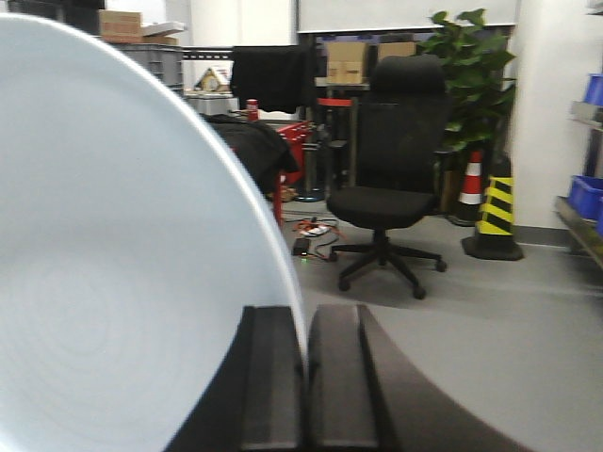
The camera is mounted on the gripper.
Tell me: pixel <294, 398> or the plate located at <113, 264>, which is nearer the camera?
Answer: pixel <294, 398>
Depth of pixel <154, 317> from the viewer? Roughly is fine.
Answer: 15 centimeters
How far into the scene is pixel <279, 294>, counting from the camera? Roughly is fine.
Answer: 12 centimeters
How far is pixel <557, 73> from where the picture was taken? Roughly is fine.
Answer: 269 centimeters
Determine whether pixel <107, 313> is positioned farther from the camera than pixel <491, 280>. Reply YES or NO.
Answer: NO
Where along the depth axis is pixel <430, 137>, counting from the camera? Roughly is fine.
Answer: 244 centimeters
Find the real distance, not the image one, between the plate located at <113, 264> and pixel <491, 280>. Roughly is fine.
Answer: 261 centimeters
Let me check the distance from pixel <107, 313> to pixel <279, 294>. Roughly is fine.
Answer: 7 centimeters
